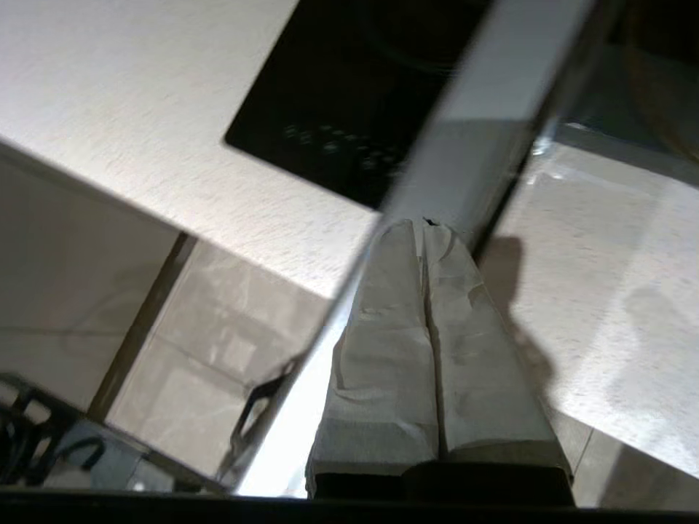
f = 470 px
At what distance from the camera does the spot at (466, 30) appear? 461 millimetres
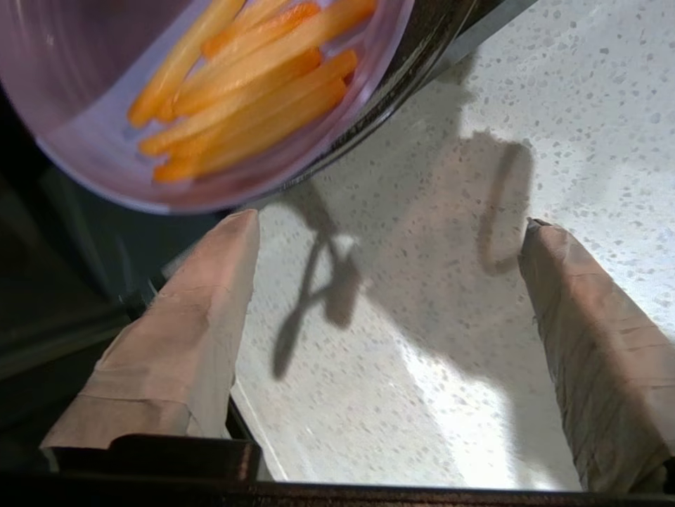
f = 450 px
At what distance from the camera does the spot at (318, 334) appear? 258 millimetres
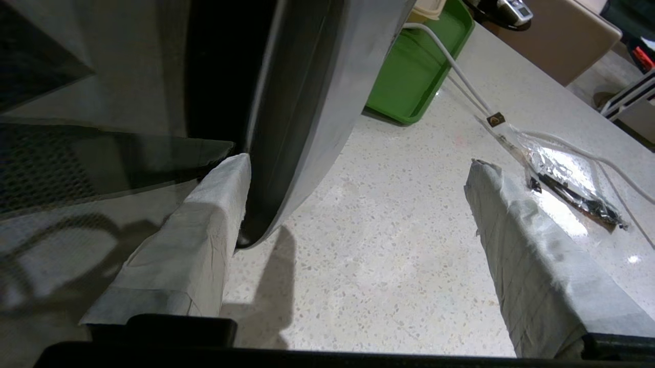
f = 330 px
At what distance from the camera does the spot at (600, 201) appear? 443 millimetres
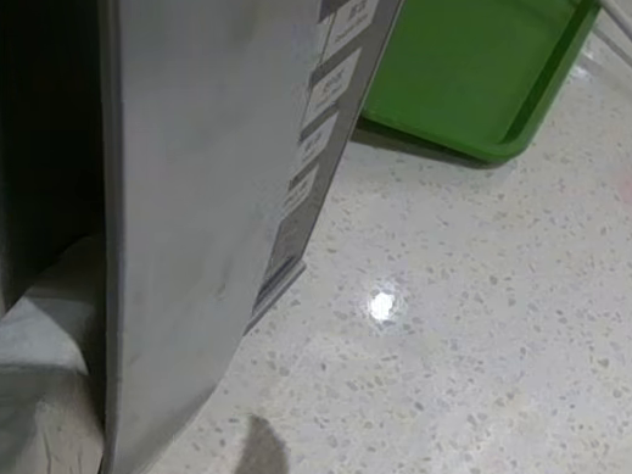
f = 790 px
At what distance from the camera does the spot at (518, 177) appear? 376 millimetres
